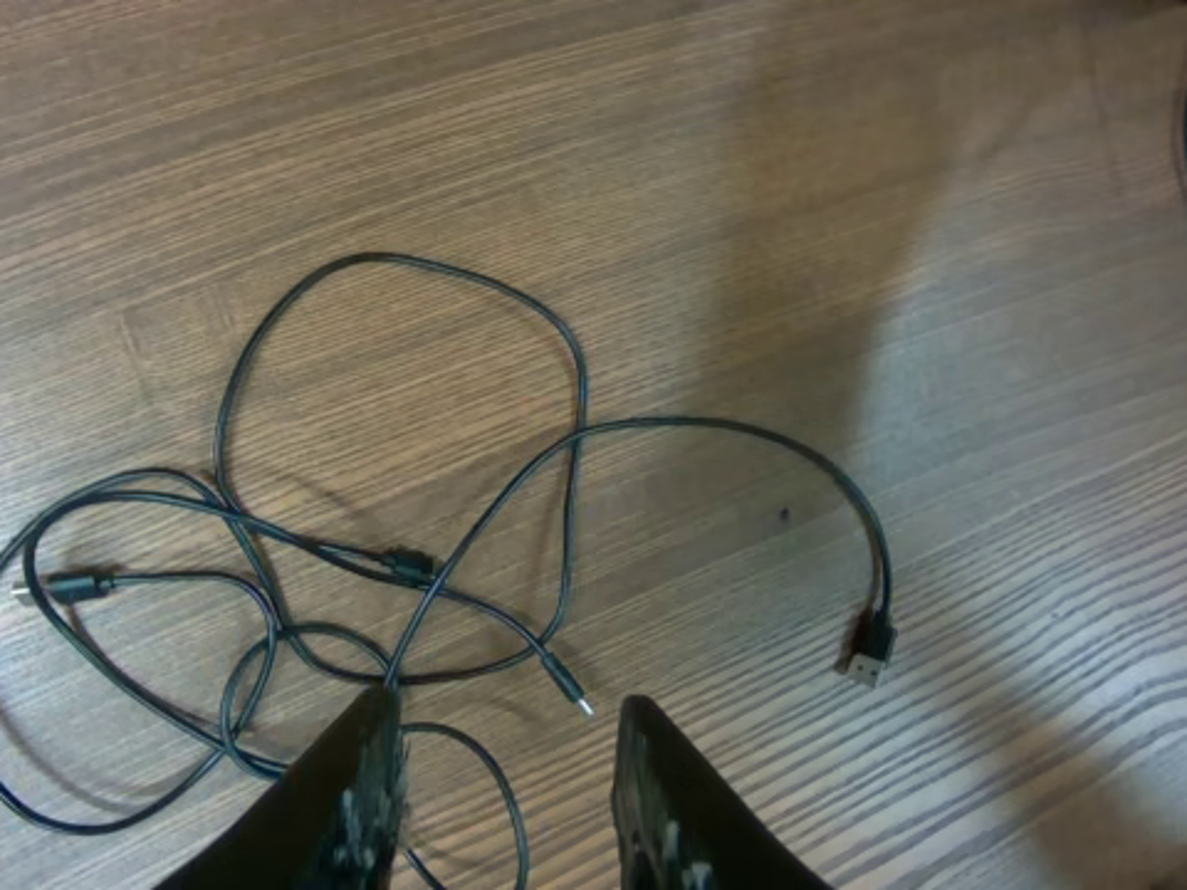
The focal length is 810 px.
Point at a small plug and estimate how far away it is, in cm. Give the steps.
Location: (871, 641)
Endpoints: (860, 684), (878, 612)
Size in pixels = sqrt((878 - 860)**2 + (684 - 612)**2) = 74 px
Actual size ~ 3.4 cm
Depth = focal length * actual size / size in pixels = 810 * 3.4 / 74 = 37.2 cm
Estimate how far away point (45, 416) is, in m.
0.293
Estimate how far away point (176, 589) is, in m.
0.302
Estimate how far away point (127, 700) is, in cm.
29.7
